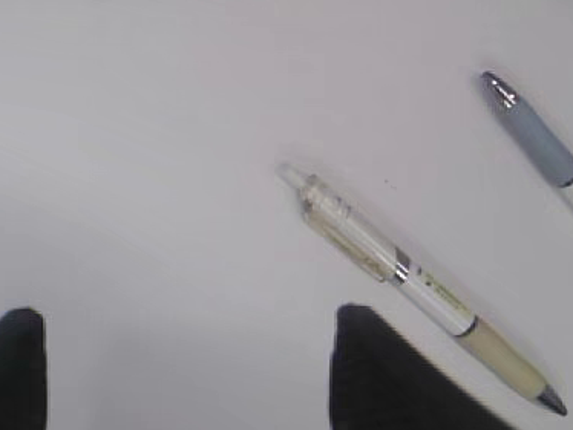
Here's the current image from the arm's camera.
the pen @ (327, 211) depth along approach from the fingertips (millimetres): 158
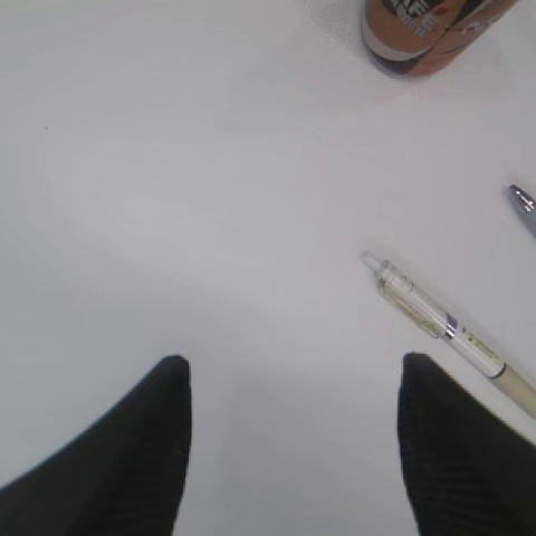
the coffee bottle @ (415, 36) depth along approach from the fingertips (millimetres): 173
